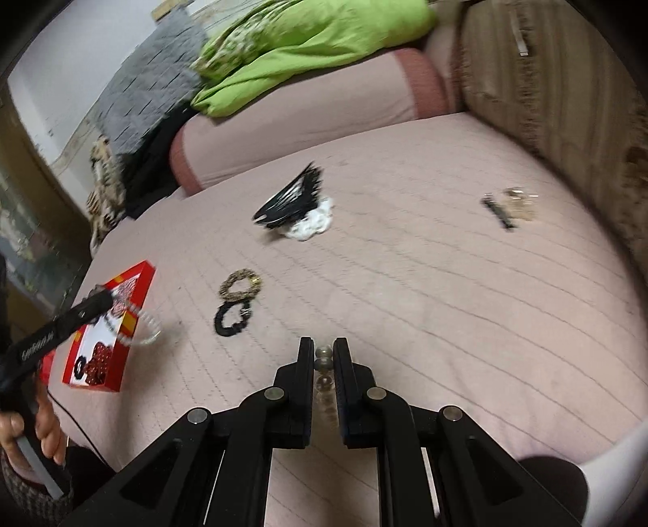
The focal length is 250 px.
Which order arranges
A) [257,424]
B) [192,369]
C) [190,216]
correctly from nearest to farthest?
[257,424] < [192,369] < [190,216]

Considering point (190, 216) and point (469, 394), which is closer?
point (469, 394)

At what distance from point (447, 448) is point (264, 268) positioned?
0.30 meters

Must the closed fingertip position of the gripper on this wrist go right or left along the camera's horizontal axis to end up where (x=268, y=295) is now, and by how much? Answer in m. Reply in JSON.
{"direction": "left", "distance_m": 0.062}

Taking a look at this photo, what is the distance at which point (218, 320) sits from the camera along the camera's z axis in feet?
0.94

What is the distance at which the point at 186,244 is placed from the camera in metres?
0.44

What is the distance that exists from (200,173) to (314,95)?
1.249ft

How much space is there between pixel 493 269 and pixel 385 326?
124 millimetres

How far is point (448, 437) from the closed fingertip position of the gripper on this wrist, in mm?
84

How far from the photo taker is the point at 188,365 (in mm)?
257

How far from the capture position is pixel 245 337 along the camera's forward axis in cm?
26.0

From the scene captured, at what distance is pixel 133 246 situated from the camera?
0.57 m

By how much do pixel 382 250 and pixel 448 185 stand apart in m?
0.15

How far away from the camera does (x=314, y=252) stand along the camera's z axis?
1.011 ft

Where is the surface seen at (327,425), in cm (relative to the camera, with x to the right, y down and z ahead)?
(0.6, 11.9, 17.8)

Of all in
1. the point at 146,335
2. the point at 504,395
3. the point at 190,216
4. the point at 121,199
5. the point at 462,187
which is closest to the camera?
the point at 504,395

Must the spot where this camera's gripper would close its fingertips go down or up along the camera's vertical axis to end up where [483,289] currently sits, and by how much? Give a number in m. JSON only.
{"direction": "up", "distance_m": 0.027}

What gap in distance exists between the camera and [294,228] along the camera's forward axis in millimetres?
327

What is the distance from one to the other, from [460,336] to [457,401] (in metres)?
0.06

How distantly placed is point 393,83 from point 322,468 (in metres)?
0.70

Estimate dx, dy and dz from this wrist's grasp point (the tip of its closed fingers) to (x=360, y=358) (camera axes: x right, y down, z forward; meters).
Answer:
(0.034, 0.032, 0.075)

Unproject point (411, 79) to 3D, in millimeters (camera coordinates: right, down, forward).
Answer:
(224, -488, 430)

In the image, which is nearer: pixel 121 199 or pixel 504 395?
pixel 504 395

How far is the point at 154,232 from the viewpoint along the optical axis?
56.2 cm

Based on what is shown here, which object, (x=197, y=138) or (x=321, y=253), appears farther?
(x=197, y=138)

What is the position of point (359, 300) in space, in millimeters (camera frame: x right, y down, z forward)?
(38, 21, 243)

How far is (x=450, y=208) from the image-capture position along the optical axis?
27.3 centimetres
